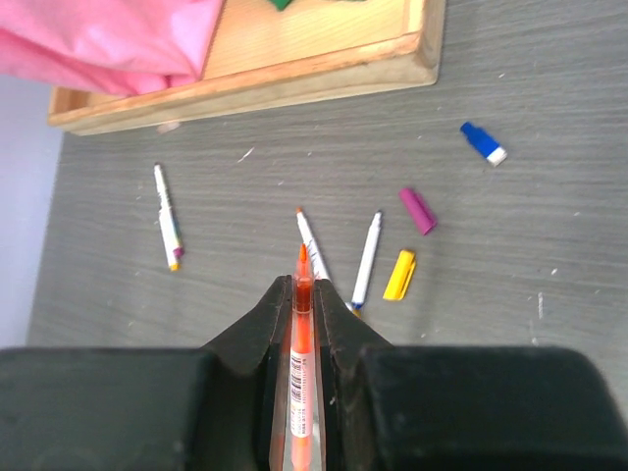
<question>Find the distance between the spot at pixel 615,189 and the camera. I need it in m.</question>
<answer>0.249</answer>
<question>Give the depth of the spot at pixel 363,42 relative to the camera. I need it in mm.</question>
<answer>354</answer>
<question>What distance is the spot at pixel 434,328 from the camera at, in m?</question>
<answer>0.299</answer>
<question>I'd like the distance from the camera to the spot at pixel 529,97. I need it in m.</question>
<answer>0.282</answer>
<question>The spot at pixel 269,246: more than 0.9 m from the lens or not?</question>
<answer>No</answer>
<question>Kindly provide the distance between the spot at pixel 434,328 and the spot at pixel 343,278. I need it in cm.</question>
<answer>8.8</answer>
